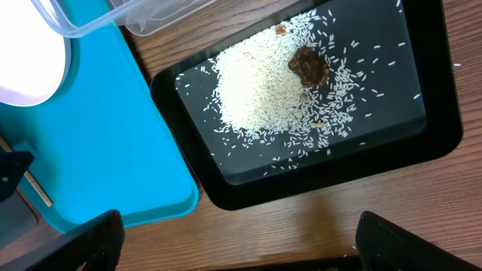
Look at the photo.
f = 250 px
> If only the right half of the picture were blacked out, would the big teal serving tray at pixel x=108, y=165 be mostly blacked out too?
No.
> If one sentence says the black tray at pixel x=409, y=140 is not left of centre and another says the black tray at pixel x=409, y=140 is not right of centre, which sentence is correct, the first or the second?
The first.
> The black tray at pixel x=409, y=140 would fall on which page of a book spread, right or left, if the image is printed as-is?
Right.
